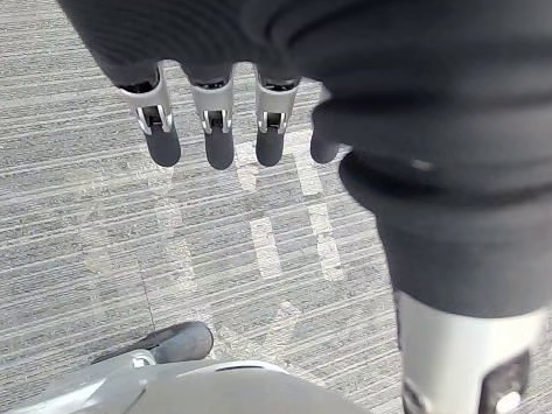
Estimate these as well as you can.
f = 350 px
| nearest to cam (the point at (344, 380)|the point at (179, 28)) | The point at (179, 28). |
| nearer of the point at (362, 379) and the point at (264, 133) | The point at (264, 133). |
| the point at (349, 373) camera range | 66 centimetres. |
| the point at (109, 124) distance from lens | 61 centimetres. |
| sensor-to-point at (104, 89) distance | 61 centimetres. |
